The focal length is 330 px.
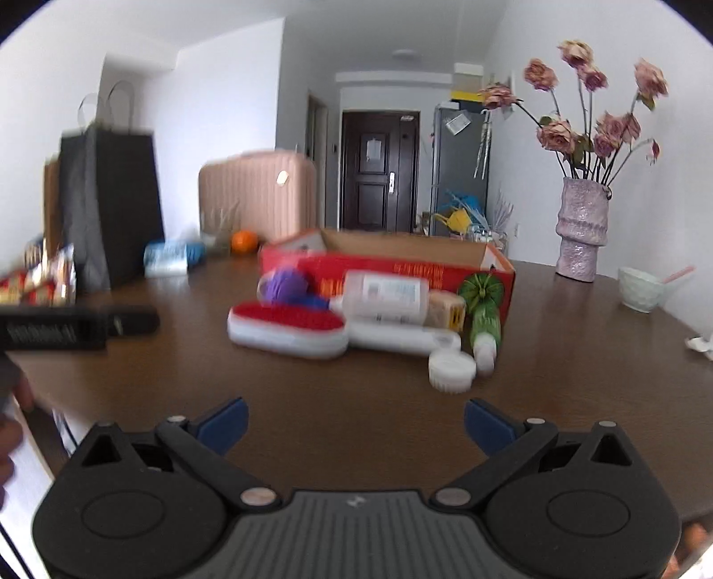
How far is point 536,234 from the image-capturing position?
152.8cm

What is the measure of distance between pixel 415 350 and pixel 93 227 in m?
0.58

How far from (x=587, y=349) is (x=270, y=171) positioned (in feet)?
2.42

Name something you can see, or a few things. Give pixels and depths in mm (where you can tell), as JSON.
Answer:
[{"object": "white bowl", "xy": [641, 287], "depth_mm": 448}, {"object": "white lid", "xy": [451, 369], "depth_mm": 261}, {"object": "label", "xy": [386, 297], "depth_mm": 314}, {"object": "red cardboard box", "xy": [388, 267]}, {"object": "green bottle", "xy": [484, 321], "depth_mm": 322}]

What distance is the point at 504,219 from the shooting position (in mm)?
2230

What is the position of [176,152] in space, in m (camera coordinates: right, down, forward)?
(-1.935, -1.810, 2.804)

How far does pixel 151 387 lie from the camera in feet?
0.79

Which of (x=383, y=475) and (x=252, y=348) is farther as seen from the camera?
(x=252, y=348)

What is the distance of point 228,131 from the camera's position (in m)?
2.65

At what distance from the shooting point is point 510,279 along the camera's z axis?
36.5 centimetres

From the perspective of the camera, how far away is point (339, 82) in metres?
3.93

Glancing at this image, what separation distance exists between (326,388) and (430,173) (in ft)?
16.08

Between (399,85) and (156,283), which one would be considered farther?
(399,85)

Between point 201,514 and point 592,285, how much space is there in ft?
2.67

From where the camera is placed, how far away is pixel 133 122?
270.9 cm

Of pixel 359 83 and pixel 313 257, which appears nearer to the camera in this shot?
pixel 313 257

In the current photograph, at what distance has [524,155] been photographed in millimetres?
1698

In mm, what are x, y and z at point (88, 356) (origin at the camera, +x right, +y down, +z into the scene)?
(-296, 38, 273)
